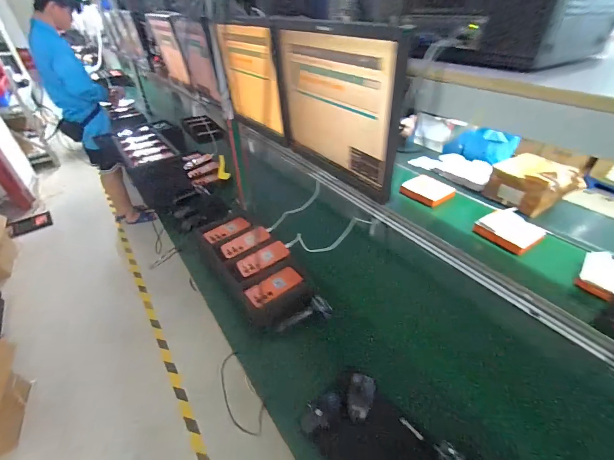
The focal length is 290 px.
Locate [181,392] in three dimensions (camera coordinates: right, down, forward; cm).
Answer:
(-57.6, 74.3, 133.1)

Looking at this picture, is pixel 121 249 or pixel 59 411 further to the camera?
pixel 121 249

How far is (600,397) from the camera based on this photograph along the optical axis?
667mm

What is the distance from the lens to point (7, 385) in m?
1.24

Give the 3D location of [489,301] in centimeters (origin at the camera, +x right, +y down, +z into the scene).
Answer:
(64.3, 25.3, 102.8)

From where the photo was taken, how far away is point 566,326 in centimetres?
82.8

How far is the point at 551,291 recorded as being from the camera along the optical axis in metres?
1.09

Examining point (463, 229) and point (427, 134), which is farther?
point (427, 134)

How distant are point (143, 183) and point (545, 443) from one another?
152.1 centimetres

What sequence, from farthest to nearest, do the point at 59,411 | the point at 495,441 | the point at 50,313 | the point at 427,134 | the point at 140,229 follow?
the point at 140,229, the point at 427,134, the point at 50,313, the point at 59,411, the point at 495,441

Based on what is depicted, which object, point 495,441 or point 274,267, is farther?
point 274,267

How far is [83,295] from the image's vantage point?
159.6 cm

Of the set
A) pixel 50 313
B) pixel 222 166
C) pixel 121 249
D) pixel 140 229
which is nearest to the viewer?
pixel 222 166

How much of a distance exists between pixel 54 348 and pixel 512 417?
74.60 inches

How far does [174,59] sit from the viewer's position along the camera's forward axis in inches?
54.33

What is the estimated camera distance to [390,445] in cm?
63.1

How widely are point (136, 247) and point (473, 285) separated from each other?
205.5 centimetres

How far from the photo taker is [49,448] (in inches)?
48.31

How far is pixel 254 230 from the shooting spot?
1062mm

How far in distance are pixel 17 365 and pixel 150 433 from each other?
28.71 inches

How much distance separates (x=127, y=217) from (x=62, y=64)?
1.09 m

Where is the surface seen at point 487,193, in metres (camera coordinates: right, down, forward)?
(0.875, -0.179, 1.419)

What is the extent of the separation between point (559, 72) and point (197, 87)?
125.2cm
